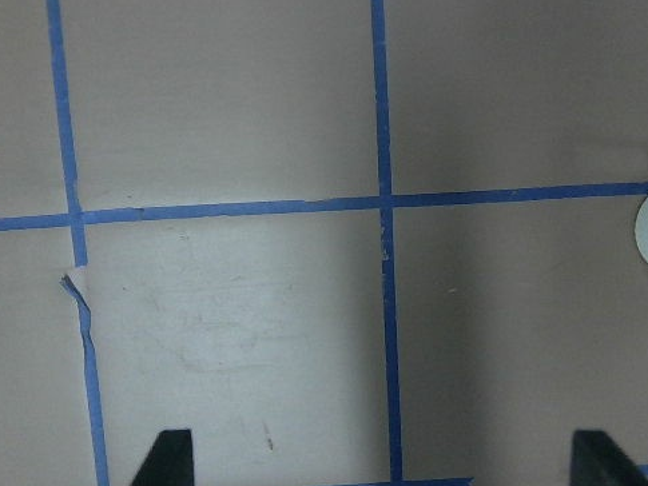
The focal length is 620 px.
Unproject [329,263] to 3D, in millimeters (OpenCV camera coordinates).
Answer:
(4, 16, 490)

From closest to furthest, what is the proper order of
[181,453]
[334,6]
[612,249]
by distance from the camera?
[181,453], [334,6], [612,249]

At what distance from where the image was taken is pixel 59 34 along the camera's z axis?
18.01 inches

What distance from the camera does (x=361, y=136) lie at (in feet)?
1.558

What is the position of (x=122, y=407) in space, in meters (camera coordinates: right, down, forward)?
(-0.162, 0.133, 0.505)

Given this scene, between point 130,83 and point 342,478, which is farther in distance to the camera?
point 342,478

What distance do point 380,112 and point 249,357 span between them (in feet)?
0.720

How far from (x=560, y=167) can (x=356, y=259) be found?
176 mm

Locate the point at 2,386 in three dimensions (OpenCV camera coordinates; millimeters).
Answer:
(-257, 114, 500)

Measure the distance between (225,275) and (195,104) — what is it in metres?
0.134

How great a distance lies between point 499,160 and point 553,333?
0.148 m

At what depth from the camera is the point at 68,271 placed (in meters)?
0.486

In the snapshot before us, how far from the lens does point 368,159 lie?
0.478 metres

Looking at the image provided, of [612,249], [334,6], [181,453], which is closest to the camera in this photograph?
[181,453]

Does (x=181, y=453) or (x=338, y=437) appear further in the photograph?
(x=338, y=437)

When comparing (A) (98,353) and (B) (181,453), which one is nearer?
(B) (181,453)

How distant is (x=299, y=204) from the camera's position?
0.482 m

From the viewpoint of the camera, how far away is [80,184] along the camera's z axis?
0.476m

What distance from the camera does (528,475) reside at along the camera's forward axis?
523 millimetres

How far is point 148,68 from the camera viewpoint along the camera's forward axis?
46.3 centimetres

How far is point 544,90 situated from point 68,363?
431 mm

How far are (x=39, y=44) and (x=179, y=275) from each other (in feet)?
0.662

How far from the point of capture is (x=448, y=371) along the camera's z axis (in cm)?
50.7
